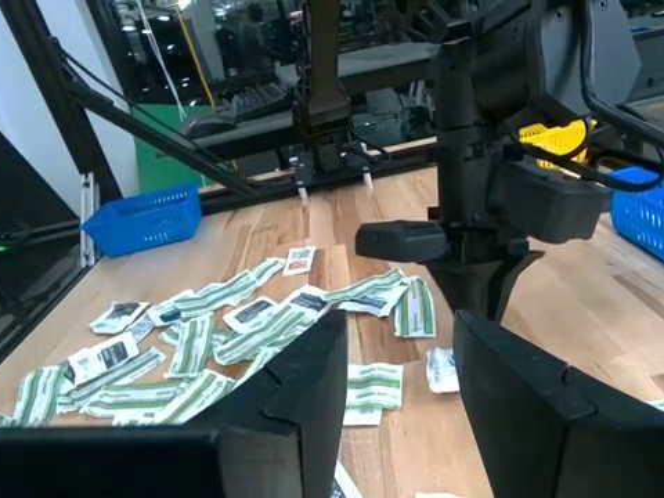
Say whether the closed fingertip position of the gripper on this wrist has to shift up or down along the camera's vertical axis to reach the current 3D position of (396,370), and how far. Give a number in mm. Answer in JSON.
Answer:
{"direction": "down", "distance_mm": 68}

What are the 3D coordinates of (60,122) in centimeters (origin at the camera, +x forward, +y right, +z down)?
(66.2, -38.7, -18.1)

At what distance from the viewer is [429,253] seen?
274 mm

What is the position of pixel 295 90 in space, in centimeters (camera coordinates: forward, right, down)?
(67.6, -5.4, -23.7)

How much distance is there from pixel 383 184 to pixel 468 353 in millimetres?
619

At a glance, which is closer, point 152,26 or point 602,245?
point 602,245

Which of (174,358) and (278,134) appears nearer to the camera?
(174,358)

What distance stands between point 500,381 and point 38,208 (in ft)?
11.641

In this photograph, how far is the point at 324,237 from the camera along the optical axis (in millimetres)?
566

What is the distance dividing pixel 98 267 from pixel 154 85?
130.85 inches

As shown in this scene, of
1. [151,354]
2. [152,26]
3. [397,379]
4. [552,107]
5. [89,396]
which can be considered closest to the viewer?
[552,107]

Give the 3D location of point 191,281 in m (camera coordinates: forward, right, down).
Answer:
(0.535, -0.163, 0.038)

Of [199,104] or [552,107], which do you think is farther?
[199,104]

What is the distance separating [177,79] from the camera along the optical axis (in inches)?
140.19

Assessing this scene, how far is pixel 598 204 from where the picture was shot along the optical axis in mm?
243

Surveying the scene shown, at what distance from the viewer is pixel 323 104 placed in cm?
66.0

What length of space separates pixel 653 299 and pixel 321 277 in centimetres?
29.7

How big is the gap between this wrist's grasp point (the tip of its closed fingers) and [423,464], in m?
0.178

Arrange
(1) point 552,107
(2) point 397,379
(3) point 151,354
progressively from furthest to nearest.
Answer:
1. (3) point 151,354
2. (2) point 397,379
3. (1) point 552,107

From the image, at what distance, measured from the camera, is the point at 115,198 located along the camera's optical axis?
732mm

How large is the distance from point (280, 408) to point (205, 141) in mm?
1046

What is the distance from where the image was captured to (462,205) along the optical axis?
0.275 m

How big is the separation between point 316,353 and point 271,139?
1.017 m

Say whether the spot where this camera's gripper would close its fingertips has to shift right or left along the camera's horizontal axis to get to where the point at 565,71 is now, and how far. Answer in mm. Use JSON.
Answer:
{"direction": "right", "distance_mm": 94}

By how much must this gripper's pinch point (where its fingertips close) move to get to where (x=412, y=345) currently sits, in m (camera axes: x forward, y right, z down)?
(0.234, 0.045, 0.055)

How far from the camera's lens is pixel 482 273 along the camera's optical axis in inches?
11.32

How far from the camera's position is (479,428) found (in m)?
0.086
